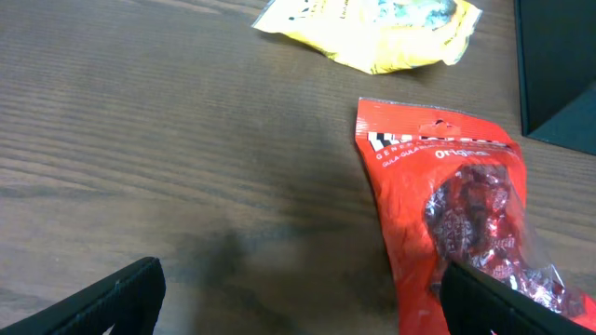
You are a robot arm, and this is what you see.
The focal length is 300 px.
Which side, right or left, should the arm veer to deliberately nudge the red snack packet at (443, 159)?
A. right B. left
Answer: A
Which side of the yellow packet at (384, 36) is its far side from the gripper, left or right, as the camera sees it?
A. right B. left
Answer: A
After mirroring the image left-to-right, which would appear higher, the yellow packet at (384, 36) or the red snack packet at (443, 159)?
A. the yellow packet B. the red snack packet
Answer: A
